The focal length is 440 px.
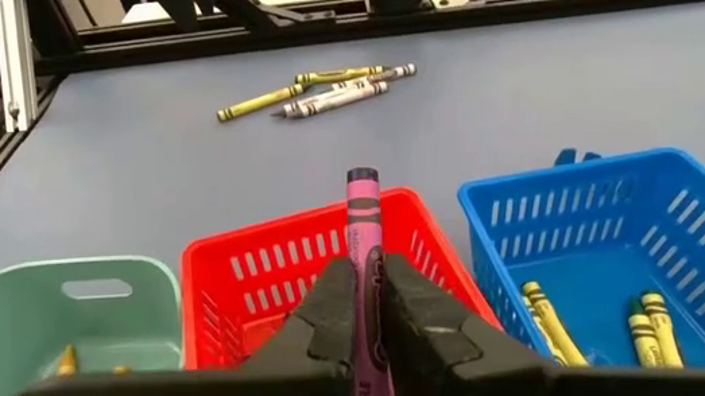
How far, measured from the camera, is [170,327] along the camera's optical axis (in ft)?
0.694

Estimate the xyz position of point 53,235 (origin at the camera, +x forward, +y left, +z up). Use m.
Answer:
(0.284, 0.203, -0.025)

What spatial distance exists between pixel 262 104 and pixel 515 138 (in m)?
0.205

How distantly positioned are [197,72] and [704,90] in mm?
436

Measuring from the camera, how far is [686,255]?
0.709 ft

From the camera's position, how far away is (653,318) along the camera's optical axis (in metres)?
0.209

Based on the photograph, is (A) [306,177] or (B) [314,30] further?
(B) [314,30]

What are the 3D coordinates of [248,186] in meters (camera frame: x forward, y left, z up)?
(0.306, 0.073, 0.008)

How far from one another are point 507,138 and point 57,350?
31.1 centimetres

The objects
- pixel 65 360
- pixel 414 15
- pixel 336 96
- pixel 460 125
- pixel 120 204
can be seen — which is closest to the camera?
pixel 65 360

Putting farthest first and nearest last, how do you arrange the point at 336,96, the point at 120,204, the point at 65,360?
the point at 336,96, the point at 120,204, the point at 65,360

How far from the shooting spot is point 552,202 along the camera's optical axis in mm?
226

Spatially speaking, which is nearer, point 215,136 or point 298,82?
point 215,136

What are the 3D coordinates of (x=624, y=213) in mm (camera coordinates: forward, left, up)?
(236, -142, -8)

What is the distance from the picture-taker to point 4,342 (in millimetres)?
189

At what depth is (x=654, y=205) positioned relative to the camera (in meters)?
0.229

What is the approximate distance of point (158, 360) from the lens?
8.21 inches

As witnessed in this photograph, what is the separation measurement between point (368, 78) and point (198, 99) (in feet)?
0.513

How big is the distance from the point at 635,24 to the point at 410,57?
0.220 meters

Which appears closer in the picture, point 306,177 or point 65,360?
point 65,360

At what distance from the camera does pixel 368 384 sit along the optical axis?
0.280 feet

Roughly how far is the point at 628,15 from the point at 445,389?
51.8cm

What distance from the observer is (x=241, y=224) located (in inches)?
11.02
